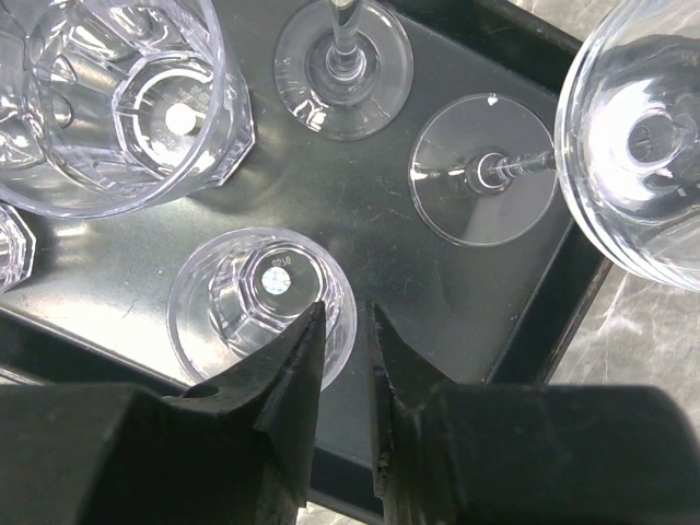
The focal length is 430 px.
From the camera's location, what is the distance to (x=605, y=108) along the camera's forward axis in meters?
0.08

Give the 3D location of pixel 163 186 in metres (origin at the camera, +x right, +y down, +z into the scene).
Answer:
(-0.053, -0.020, 0.117)

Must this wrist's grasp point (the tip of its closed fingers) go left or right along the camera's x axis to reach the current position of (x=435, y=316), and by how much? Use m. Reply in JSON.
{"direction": "right", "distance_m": 0.045}

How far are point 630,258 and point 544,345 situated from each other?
0.443ft

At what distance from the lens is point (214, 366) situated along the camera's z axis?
20.9 cm

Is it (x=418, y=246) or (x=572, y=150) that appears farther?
(x=418, y=246)

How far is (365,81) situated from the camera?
19.7 centimetres

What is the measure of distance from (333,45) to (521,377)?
0.18 meters

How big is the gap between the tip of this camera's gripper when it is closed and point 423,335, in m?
0.08

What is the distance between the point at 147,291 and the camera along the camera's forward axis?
0.21m

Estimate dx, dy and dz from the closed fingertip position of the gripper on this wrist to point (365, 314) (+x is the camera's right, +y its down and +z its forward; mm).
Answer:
(9, 9, 67)

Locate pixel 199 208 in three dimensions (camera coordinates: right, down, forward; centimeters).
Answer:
(-7.6, -2.5, 20.6)

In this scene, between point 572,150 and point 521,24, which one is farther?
point 521,24

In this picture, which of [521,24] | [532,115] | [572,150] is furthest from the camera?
[532,115]

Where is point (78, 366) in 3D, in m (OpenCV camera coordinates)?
(-0.135, 0.052, 0.206)

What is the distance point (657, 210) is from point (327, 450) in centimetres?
19.2

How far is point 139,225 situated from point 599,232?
197mm

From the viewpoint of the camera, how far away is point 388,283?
8.45 inches

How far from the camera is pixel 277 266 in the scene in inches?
8.26

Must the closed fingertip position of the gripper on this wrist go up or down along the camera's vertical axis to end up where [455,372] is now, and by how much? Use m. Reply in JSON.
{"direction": "down", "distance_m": 0.039}

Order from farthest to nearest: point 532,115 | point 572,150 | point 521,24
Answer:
1. point 532,115
2. point 521,24
3. point 572,150

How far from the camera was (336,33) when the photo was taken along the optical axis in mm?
161

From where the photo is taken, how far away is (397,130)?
204 millimetres

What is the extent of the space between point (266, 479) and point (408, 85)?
177 mm

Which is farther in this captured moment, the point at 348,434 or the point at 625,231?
the point at 348,434

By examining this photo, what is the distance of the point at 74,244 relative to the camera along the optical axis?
20.6cm

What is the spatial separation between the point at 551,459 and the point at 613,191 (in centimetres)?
7.1
